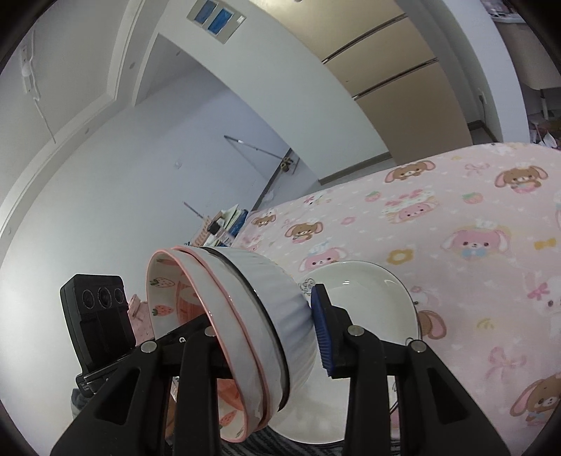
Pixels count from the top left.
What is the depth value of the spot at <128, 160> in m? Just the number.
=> 2.02
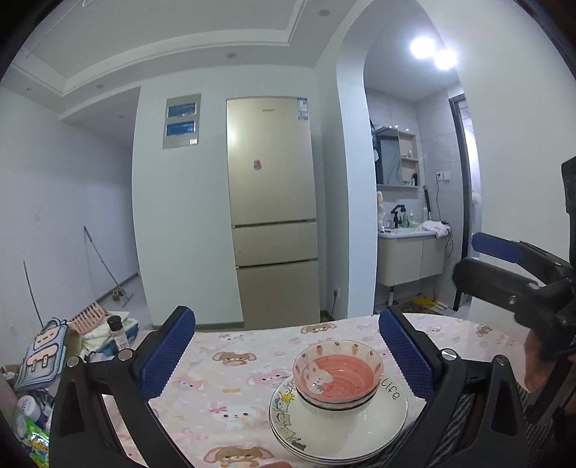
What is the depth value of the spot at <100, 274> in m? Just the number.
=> 2.29
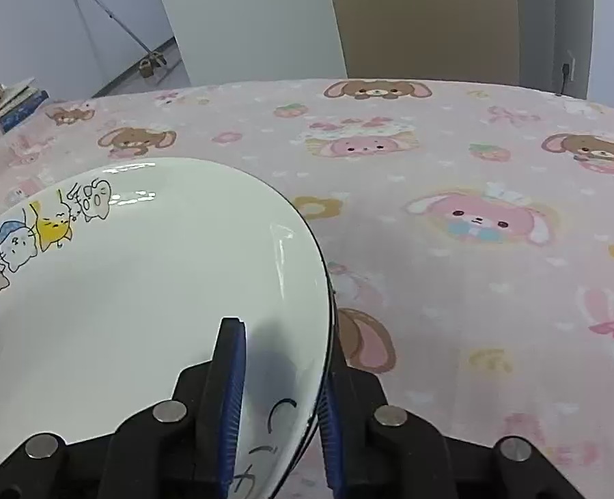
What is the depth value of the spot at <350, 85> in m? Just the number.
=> 0.38
